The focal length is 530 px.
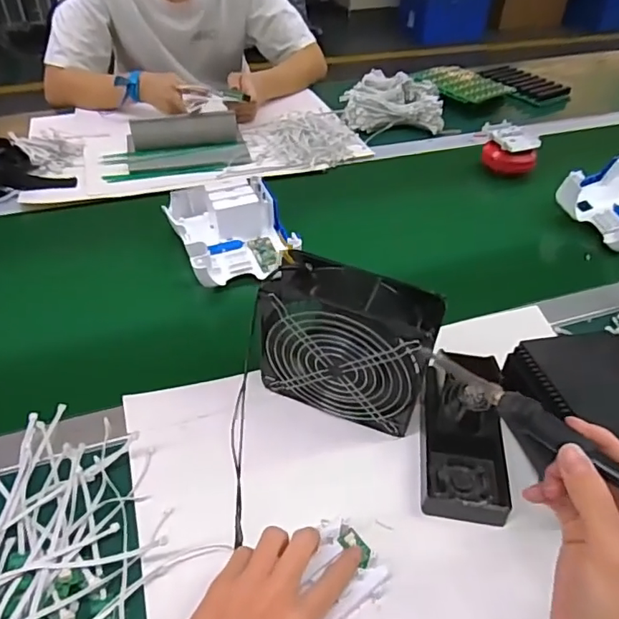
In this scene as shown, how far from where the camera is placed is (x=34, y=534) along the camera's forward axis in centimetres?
42.1

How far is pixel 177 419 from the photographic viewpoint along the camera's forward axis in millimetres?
504

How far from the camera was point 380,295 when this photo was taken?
45.6cm

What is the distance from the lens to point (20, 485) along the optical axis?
453 mm

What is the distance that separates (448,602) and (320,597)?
0.106m

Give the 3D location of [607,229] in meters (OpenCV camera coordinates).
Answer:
(0.422, -0.113, 0.752)

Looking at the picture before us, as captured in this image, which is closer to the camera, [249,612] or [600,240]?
[249,612]

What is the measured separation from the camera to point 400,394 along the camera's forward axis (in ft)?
1.510

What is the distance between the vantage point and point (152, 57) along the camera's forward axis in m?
1.111

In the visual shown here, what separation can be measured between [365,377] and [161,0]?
969 millimetres

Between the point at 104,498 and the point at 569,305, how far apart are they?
1.868 feet

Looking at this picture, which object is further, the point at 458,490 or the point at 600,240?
the point at 600,240

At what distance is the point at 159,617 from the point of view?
15.23 inches

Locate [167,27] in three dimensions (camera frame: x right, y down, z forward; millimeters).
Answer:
(-294, -582, 1099)

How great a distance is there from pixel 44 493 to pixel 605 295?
0.639 metres

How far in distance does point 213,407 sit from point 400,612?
0.235m

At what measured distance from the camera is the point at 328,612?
37.5cm

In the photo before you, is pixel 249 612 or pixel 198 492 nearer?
pixel 249 612

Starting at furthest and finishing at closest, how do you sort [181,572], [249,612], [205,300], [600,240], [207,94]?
[207,94], [600,240], [205,300], [181,572], [249,612]

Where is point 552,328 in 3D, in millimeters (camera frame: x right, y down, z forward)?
(284, 22, 620)

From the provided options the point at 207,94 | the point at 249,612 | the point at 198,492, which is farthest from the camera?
the point at 207,94

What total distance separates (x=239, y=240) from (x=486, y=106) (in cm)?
67.7

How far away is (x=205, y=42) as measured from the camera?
1.184 meters
